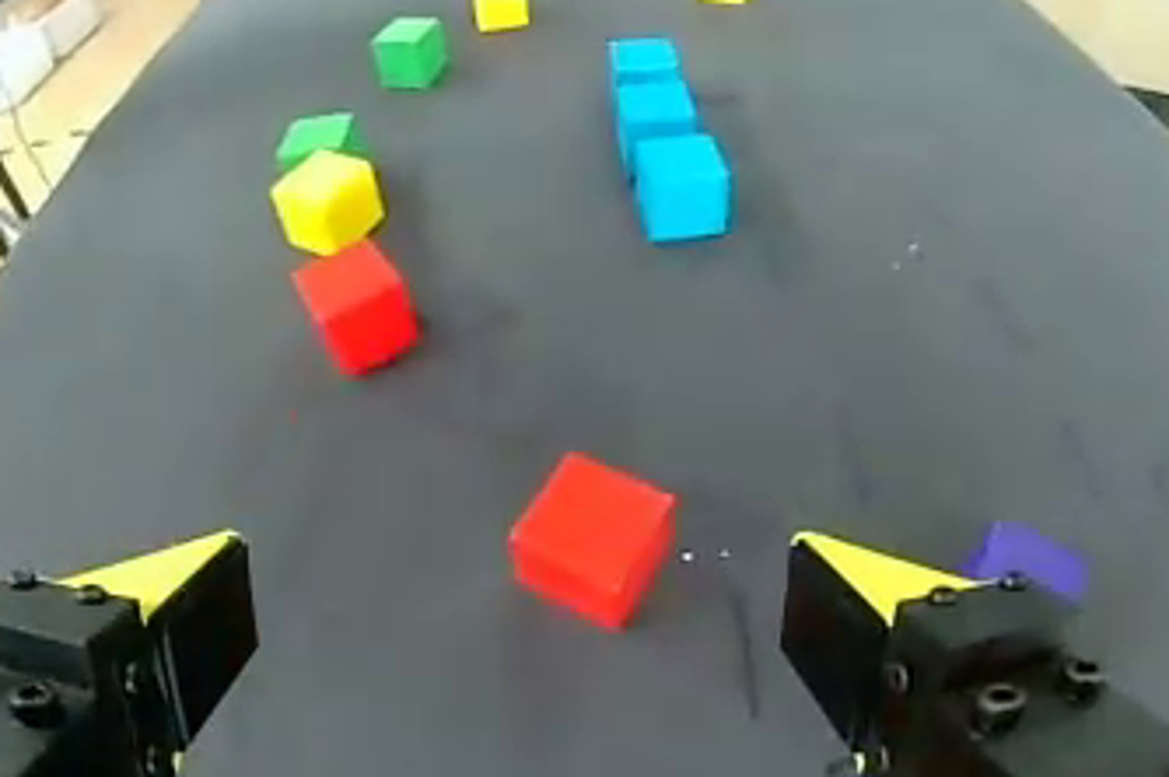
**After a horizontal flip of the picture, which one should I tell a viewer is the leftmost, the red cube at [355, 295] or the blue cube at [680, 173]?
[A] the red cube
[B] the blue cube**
B

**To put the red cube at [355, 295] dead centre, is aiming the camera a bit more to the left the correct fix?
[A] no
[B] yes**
B

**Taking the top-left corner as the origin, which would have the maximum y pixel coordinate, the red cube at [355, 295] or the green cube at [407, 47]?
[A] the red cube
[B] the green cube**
A

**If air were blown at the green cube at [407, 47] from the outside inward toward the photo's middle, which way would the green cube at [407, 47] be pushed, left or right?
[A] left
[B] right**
B

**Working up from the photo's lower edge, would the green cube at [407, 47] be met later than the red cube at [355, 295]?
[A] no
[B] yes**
B

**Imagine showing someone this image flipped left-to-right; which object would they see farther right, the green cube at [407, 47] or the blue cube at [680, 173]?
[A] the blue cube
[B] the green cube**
B

